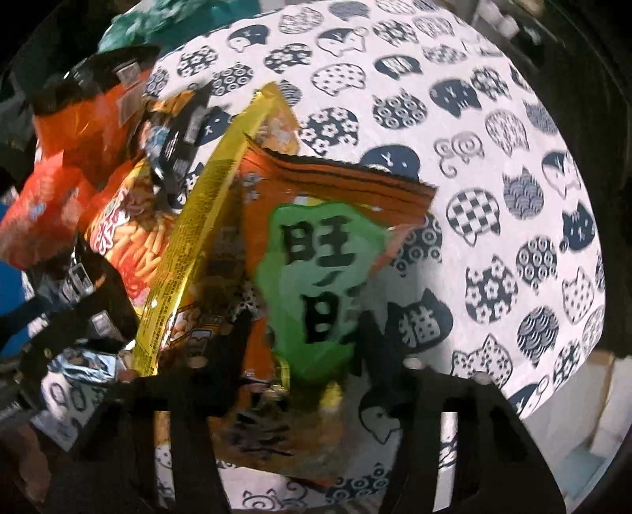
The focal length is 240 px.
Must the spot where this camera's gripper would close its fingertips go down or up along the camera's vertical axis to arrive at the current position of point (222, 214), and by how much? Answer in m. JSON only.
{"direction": "up", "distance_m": 0.054}

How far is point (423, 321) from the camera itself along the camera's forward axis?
117 millimetres

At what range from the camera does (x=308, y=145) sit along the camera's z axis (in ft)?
0.481

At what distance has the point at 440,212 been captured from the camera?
0.127m

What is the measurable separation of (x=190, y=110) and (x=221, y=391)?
16.8cm

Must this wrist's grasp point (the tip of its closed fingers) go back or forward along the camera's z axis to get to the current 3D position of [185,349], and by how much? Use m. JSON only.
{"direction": "back", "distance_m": 0.035}

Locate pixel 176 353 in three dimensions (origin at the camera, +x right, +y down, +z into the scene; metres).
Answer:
(-0.056, 0.043, 0.089)

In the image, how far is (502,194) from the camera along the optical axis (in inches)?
4.59

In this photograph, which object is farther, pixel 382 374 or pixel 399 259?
pixel 399 259

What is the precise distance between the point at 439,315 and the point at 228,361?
0.107 meters

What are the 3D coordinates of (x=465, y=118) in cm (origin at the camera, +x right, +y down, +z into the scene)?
(11.4, -9.8, 12.5)

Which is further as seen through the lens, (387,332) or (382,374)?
(387,332)

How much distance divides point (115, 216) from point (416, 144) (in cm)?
18.4

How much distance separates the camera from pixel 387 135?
0.454 feet

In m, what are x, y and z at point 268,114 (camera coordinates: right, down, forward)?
(-0.019, -0.071, 0.107)

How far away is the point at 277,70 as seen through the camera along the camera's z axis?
15.5 centimetres

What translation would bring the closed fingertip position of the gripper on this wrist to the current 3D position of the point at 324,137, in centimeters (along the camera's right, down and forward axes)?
(1.1, -11.4, 1.6)

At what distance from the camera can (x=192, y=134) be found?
0.477 feet

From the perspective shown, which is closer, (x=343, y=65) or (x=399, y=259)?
(x=399, y=259)

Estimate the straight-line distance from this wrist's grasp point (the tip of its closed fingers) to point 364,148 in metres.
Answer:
0.111

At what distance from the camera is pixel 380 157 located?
138mm

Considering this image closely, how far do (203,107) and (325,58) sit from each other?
0.105 metres

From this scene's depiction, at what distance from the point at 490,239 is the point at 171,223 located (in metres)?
0.191

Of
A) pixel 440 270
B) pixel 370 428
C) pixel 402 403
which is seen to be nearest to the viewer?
pixel 402 403

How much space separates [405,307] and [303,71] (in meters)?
0.184

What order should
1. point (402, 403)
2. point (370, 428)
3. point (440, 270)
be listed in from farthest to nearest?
point (440, 270)
point (370, 428)
point (402, 403)

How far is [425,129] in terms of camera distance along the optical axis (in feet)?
0.438
